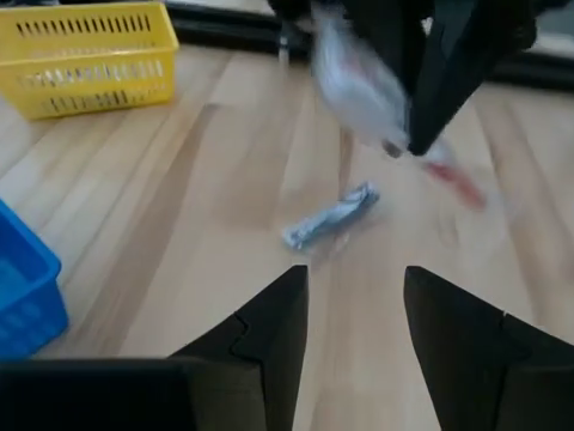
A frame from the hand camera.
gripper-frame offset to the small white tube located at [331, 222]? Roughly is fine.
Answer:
It's 5 millimetres to the left, 41 millimetres down and 163 millimetres forward in the gripper's frame.
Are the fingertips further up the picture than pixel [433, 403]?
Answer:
Yes.
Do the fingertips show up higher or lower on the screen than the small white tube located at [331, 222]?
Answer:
The fingertips are lower in the picture.
